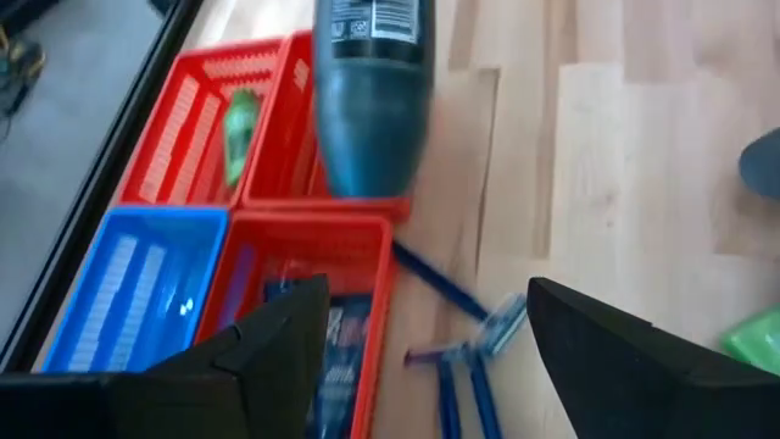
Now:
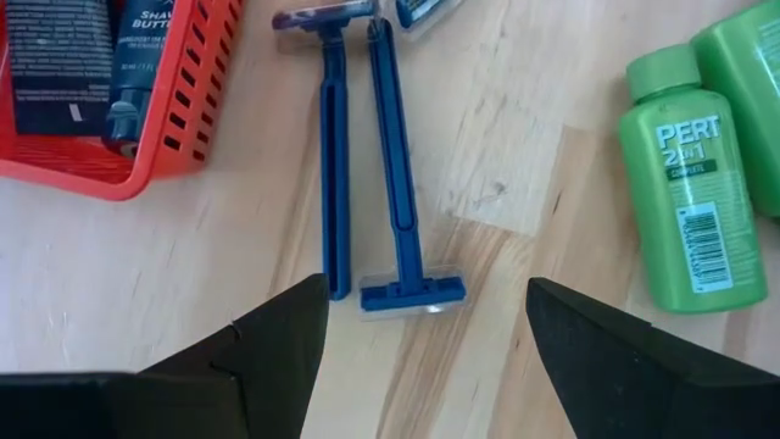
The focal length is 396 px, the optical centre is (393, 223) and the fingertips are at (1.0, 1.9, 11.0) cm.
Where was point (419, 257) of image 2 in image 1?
out of view
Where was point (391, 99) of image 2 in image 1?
[488, 410]
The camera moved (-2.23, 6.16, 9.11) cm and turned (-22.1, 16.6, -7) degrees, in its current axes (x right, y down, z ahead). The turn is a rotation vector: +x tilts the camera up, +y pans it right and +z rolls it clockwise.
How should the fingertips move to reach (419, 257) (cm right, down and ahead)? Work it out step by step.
Same point in image 1: out of view, so can't triangulate
Depth by eye ≈ 14.8 cm
Right of the camera = (x - centre x) · depth / focal length = (419 - 393) · 14.8 / 396 = 1.0 cm
Down from the camera = (y - centre y) · depth / focal length = (257 - 223) · 14.8 / 396 = 1.3 cm
Offset = (right, down, depth) - fingertips = (1.0, 1.3, 14.8) - (1.0, 1.9, 11.0) = (0.0, -0.6, 3.8) cm
If I closed now, would that point be between the fingertips? no
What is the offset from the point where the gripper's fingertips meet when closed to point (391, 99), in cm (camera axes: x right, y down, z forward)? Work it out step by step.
Same point in image 1: (488, 410)
Lens distortion: small
Without the rotation = (488, 410) rotated by (22.1, -16.6, 7) degrees = (355, 245)
Shift in y = 245 - 99 = 146 px
Pixels from centre = 245 - 223 = 22 px
Depth = (focal length · move down - pixels from centre · move ahead) / shift = (396 · 6.16 - 22 · 9.11) / 146 = (2439.36 - 200.42) / 146 = 2238.94 / 146 = 15.3 cm
Right of the camera = (x - centre x) · depth / focal length = (391 - 393) · 15.3 / 396 = -0.1 cm
Down from the camera = (y - centre y) · depth / focal length = (99 - 223) · 15.3 / 396 = -4.8 cm
Offset = (right, down, depth) - fingertips = (-0.1, -4.8, 15.3) - (1.0, 1.9, 11.0) = (-1.1, -6.7, 4.3) cm
If I closed now, would that point be between the fingertips? no
